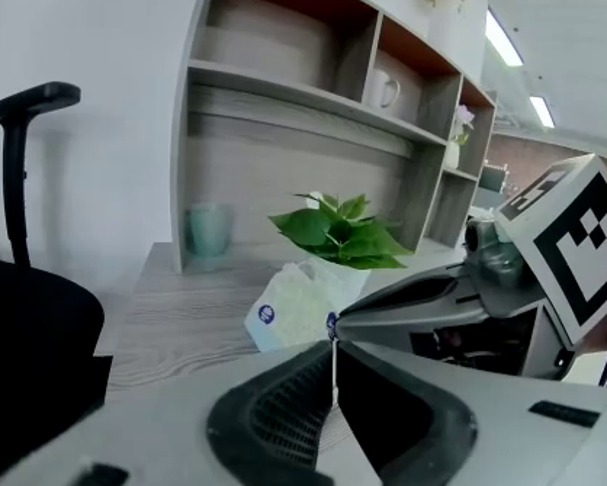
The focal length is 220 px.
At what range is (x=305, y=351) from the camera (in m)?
0.099

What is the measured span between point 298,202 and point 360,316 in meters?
0.431

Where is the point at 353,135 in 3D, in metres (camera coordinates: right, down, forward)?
(0.122, -0.273, 0.508)

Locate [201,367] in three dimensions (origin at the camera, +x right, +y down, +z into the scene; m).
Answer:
(-0.115, 0.138, 0.219)

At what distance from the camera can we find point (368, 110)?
1.209 ft

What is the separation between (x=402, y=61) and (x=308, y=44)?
0.281 m

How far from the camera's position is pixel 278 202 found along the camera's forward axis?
1.697 feet

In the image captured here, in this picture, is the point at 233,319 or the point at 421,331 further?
the point at 233,319

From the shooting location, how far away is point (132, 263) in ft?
1.466

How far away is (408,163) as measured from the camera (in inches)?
24.14

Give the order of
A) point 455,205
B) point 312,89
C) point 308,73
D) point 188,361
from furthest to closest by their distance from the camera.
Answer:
point 455,205 > point 308,73 > point 312,89 > point 188,361

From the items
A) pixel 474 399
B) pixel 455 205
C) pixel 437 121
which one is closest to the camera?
pixel 474 399

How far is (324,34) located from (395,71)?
0.230m

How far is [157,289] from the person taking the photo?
1.053 ft

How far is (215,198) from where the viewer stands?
0.458 meters

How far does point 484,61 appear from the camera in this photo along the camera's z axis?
1.865 m

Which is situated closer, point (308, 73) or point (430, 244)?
point (308, 73)

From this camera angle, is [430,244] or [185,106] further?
[430,244]

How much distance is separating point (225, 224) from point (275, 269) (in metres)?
0.143

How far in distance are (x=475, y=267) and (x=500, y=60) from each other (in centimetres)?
378.1

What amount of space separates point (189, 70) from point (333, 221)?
0.307m

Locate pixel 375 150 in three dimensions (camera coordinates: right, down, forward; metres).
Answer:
(0.196, -0.260, 0.557)

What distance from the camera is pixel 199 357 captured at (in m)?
0.231
